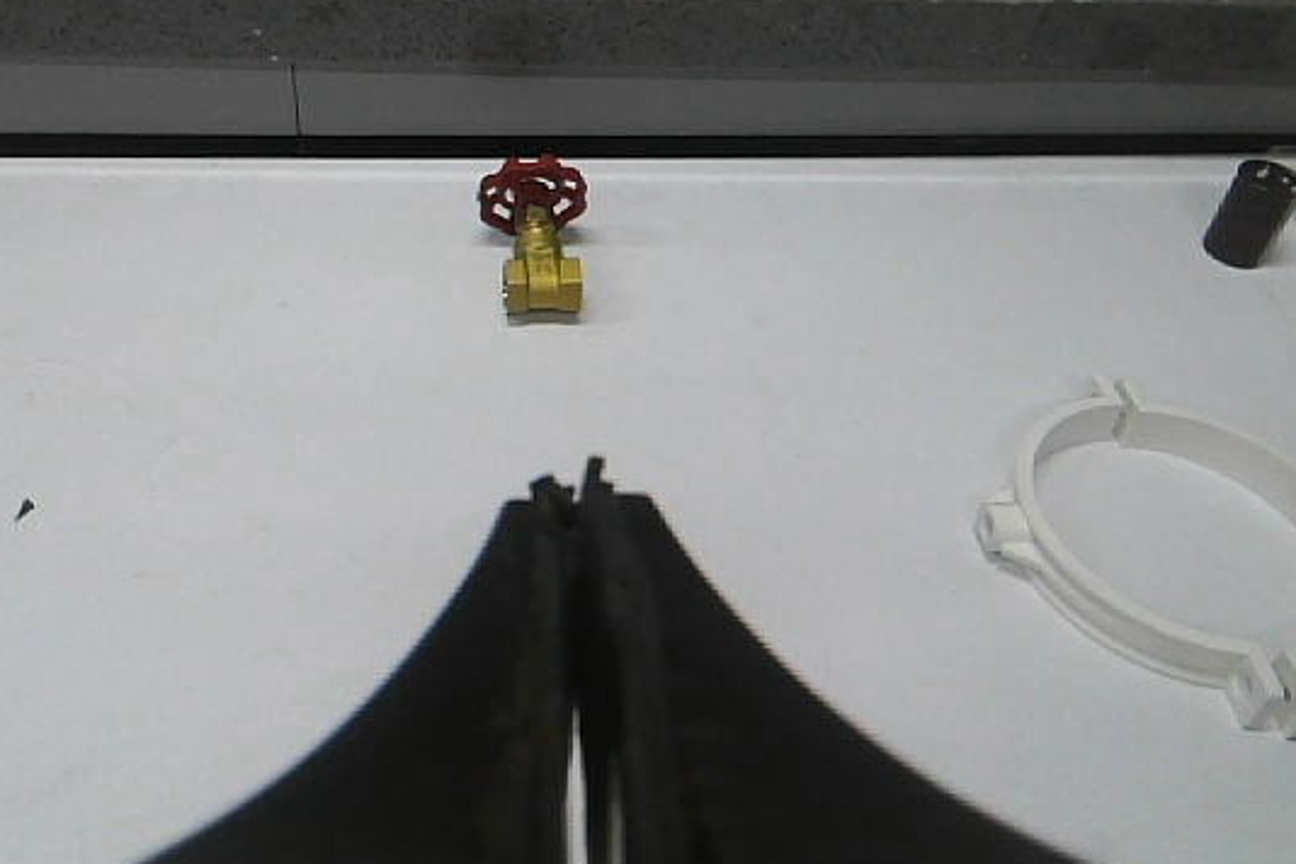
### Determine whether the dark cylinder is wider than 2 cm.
yep

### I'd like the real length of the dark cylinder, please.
around 5.1 cm

